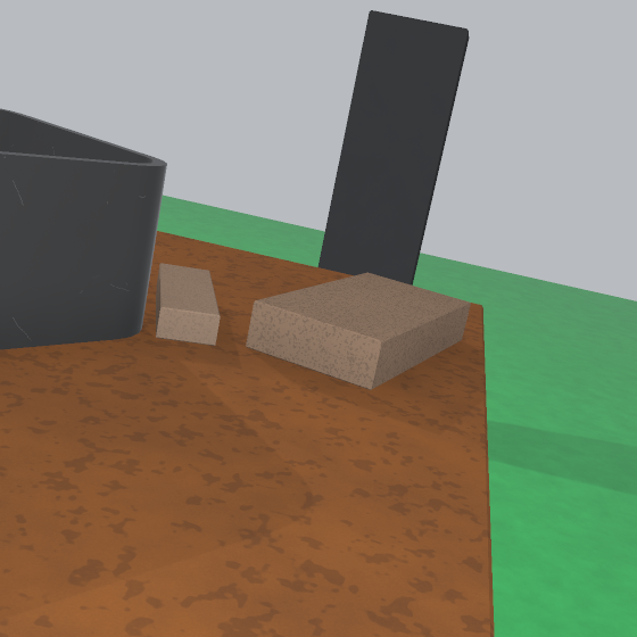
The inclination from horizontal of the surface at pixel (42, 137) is 90 deg.
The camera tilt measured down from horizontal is 14 deg.
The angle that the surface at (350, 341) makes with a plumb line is 0 deg.
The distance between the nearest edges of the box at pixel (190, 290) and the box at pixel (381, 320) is 2.0 centimetres.
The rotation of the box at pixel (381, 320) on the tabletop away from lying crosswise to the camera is 63 deg.
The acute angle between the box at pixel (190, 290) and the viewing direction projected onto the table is 13 deg.
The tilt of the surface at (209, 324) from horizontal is 90 deg.
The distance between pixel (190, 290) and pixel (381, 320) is 13.0 centimetres.
